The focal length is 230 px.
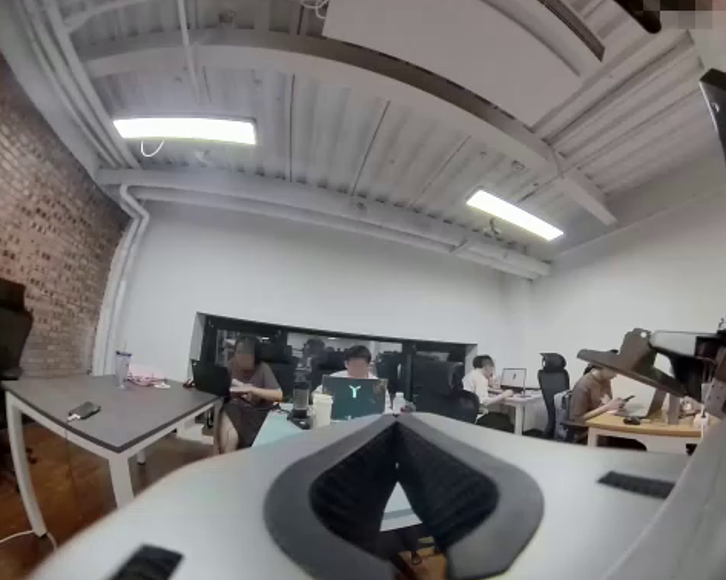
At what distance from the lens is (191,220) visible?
2.33m

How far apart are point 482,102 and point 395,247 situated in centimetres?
187.0

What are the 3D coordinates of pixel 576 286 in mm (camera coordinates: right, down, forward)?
(2673, -78, 2243)

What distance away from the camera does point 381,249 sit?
2848 millimetres

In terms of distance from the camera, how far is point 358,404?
114.9cm

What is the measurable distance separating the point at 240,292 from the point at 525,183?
10.519 ft

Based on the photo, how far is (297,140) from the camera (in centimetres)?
187.6

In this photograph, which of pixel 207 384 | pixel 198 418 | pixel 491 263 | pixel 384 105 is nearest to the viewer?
pixel 207 384

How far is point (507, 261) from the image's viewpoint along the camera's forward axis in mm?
2492

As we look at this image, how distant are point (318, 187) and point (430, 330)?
7.039ft

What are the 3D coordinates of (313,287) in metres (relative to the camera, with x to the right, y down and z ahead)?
(-0.546, -0.028, 2.553)

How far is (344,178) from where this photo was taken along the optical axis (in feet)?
7.71

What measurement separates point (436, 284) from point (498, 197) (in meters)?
1.56

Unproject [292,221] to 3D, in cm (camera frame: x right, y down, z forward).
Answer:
(-83.4, -80.7, 264.5)

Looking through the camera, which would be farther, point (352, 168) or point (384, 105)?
point (352, 168)

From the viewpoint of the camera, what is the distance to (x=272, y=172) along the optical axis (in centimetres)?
228.6

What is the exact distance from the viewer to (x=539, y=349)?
8.391 feet

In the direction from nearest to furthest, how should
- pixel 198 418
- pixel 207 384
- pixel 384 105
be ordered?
1. pixel 207 384
2. pixel 384 105
3. pixel 198 418

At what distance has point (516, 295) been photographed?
3.06m

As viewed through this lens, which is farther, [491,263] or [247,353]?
[491,263]

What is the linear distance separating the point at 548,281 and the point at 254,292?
3.73 meters

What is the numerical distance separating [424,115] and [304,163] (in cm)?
122.7

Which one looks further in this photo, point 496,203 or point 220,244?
point 220,244
